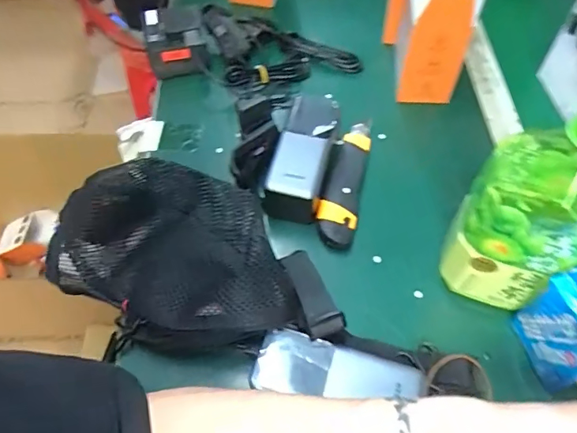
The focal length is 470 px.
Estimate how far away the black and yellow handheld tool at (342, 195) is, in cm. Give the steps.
Opposite edges: (356, 124), (334, 249)
Real span across the line of sight ~ 13.5 cm
Span in the image = sqrt((356 - 334)**2 + (249 - 124)**2) = 127 px
Distance = focal length * real span / span in the image = 470 * 13.5 / 127 = 50.0 cm
